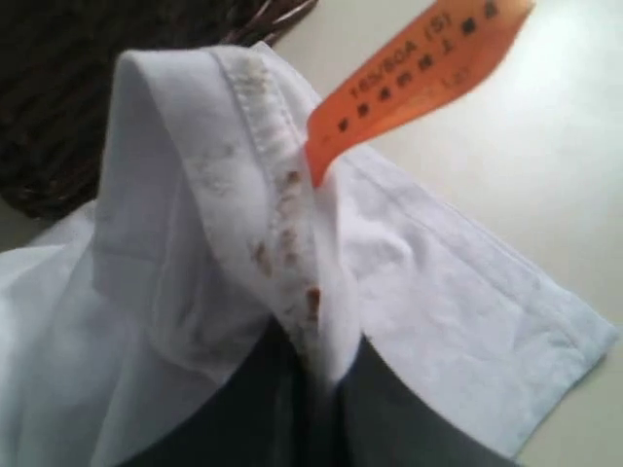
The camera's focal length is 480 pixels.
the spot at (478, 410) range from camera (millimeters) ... 215
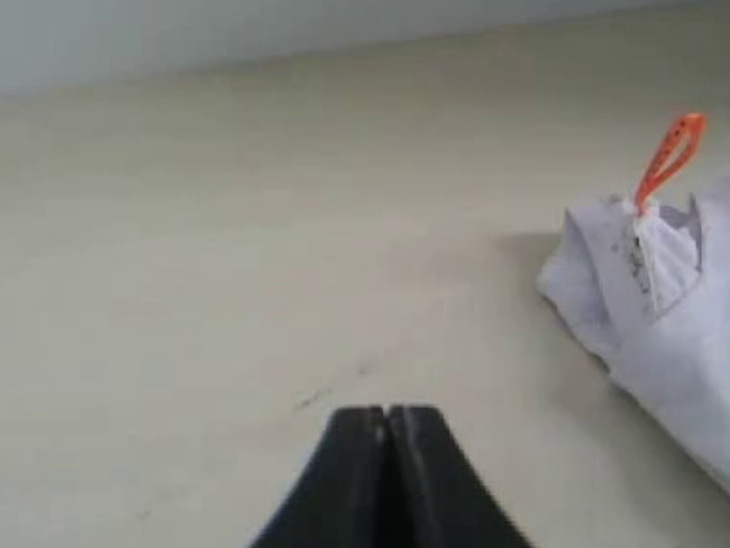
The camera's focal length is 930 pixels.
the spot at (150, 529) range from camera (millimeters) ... 343
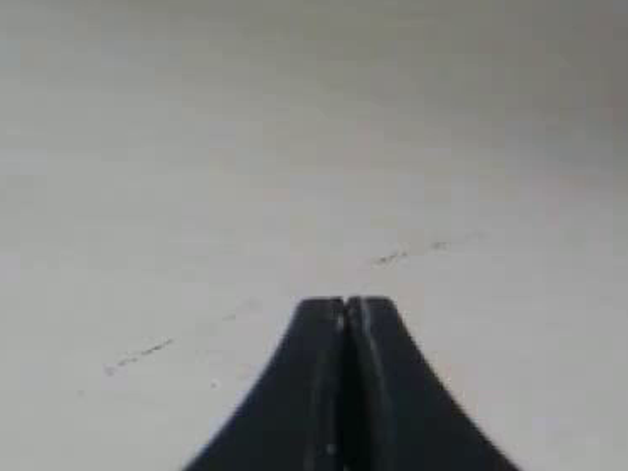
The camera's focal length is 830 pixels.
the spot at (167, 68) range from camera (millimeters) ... 516
